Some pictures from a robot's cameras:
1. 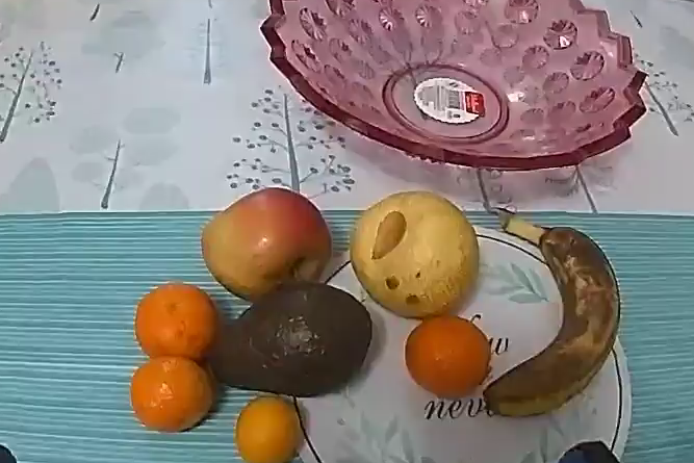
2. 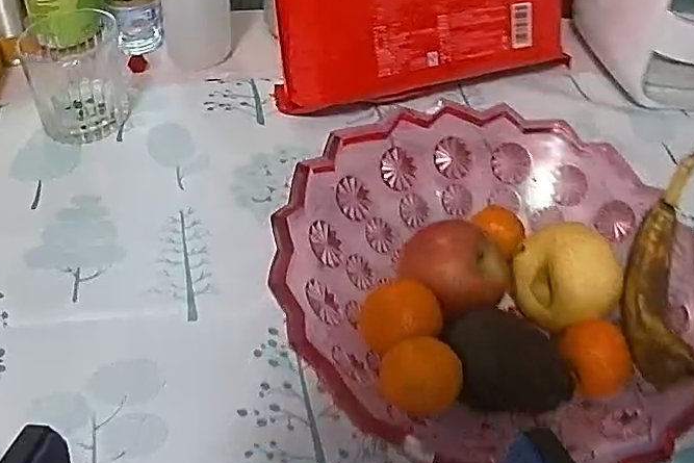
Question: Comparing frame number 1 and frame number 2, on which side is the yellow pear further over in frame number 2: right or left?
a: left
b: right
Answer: b: right

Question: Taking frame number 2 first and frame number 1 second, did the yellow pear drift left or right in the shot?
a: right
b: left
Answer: b: left

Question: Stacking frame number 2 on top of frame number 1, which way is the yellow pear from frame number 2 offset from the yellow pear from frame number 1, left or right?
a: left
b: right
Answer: b: right

